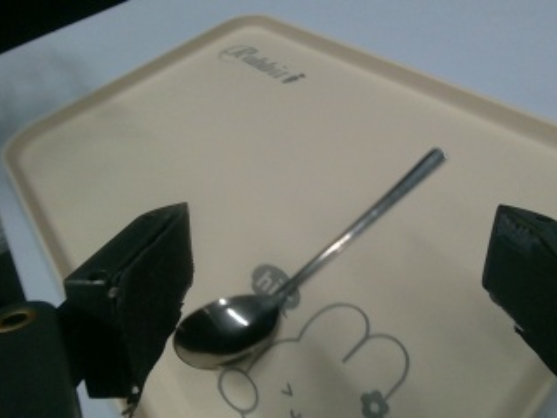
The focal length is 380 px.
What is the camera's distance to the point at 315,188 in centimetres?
23.3

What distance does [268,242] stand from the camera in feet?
0.704

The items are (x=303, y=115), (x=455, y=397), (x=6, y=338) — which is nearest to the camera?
(x=6, y=338)

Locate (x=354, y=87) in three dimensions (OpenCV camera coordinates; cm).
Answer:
(5.9, -9.5, 29.2)

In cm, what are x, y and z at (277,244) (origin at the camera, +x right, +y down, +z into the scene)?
(0.0, 2.0, 21.2)

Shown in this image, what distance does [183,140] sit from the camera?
29.2 cm

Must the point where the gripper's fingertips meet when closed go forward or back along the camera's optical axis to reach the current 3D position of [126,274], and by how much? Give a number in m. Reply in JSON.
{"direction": "back", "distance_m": 0.045}

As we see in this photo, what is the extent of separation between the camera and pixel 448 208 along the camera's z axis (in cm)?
20.4

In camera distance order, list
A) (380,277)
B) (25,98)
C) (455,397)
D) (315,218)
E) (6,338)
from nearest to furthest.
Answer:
1. (6,338)
2. (455,397)
3. (380,277)
4. (315,218)
5. (25,98)

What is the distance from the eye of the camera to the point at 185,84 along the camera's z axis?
34.4 cm

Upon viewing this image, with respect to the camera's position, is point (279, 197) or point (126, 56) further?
point (126, 56)

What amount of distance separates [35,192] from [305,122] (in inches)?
8.05

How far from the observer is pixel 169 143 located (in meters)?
0.292

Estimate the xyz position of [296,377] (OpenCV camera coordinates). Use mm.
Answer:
(8, 73, 165)

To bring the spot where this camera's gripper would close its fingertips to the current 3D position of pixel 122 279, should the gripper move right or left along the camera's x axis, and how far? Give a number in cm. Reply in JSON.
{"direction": "left", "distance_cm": 4.2}

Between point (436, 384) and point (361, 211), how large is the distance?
9.7 centimetres

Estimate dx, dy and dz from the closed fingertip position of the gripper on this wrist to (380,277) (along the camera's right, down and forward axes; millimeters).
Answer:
(35, 28, 74)

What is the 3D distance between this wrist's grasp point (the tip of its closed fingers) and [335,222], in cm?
10.3

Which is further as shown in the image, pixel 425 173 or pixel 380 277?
pixel 425 173

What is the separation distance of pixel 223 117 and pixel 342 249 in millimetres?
157

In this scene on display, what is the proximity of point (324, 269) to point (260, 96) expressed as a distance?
17.1 centimetres

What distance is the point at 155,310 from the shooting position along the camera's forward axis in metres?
0.077

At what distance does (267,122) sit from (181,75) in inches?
4.83

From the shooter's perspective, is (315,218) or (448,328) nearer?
(448,328)

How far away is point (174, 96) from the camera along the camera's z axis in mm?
334

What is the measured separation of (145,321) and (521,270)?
78 mm

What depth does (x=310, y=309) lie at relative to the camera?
0.603 ft
